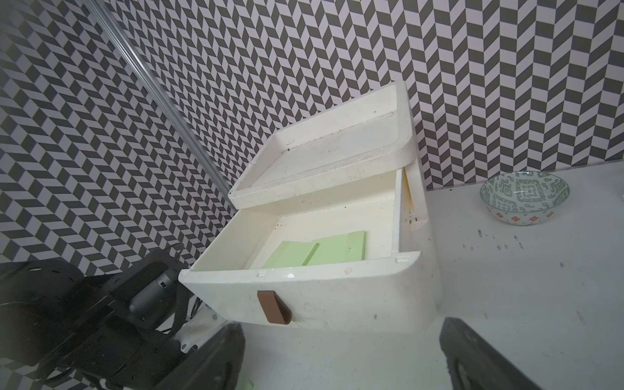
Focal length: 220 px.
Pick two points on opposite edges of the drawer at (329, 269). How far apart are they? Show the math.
True size: about 28.1 cm
Edges: (206, 302), (434, 242)
Size in pixels = sqrt((434 - 206)^2 + (302 - 242)^2) = 236 px
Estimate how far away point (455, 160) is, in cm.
53.7
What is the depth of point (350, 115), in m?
0.389
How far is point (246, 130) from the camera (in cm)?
68.3
